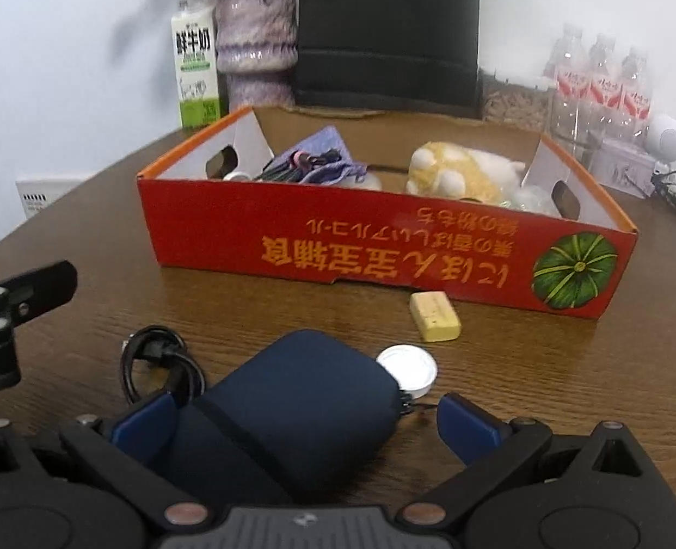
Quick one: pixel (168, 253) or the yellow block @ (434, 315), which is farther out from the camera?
Pixel (168, 253)
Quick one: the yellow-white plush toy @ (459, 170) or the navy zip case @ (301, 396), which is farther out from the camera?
The yellow-white plush toy
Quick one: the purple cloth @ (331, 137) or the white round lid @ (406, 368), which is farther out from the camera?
The purple cloth
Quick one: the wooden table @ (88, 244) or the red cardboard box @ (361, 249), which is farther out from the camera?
The wooden table
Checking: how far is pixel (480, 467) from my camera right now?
About 69 millimetres
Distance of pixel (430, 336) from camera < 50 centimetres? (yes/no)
Yes
